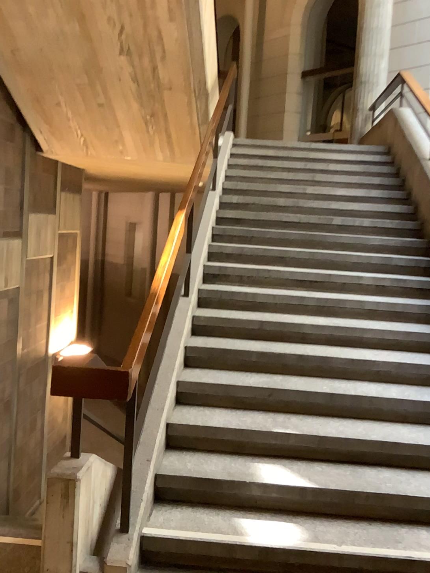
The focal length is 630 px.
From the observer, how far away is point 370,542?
9.67 feet

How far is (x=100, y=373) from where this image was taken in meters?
2.59

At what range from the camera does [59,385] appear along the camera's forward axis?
2.66 meters

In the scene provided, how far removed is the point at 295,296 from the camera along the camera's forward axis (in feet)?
15.6

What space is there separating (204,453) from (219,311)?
130 centimetres

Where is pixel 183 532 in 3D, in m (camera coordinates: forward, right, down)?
(2.95, -0.14, 1.12)

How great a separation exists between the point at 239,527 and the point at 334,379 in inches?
49.8

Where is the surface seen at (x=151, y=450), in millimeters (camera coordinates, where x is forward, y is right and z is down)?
(3302, -326, 838)

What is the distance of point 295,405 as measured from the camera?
12.4 ft

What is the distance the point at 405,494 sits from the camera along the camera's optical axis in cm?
321

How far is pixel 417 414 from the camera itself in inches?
147

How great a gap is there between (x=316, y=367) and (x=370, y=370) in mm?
342

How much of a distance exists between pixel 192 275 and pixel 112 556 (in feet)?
6.12

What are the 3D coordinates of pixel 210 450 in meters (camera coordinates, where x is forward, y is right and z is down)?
(3.51, -0.02, 0.89)

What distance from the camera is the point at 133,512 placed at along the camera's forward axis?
10.0ft

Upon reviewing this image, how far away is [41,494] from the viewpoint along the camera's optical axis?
2720 millimetres
